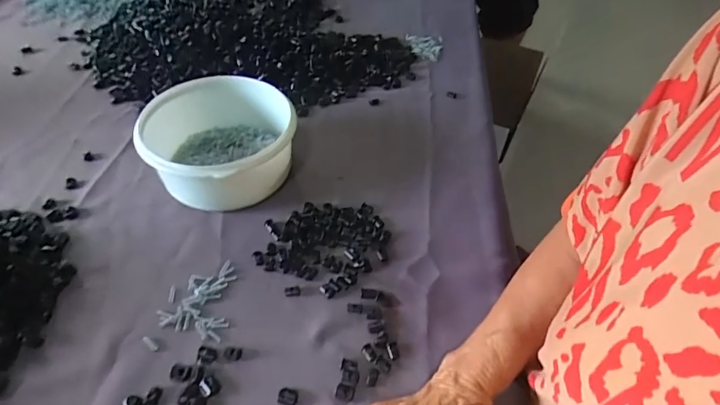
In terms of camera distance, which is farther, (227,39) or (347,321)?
(227,39)

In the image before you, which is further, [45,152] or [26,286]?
[45,152]

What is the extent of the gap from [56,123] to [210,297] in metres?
0.36

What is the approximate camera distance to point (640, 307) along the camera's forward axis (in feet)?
0.65

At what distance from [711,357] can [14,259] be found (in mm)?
502

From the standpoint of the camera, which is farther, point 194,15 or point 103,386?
point 194,15

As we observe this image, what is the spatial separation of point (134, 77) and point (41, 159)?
163mm

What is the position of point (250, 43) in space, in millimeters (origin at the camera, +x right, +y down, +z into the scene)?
(-156, -226, 614)

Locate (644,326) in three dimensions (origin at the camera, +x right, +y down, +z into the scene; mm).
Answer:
(128, 56, 193)

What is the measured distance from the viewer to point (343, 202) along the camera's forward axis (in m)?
0.48

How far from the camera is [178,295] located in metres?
0.40

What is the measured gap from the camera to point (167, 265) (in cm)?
42.4

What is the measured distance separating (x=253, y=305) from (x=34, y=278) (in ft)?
0.65

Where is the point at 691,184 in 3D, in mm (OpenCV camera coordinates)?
(154, -8, 198)

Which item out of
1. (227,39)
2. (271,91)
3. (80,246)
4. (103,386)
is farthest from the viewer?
(227,39)

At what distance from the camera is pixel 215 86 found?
505 millimetres

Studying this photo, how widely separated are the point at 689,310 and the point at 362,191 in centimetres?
35.2

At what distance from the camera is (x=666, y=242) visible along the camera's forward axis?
19.9cm

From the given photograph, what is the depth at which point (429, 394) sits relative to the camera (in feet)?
1.01

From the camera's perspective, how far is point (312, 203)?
479 mm

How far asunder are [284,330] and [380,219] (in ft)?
0.52

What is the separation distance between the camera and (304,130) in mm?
569

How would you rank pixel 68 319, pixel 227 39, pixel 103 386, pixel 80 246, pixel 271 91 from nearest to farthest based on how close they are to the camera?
pixel 103 386
pixel 68 319
pixel 80 246
pixel 271 91
pixel 227 39
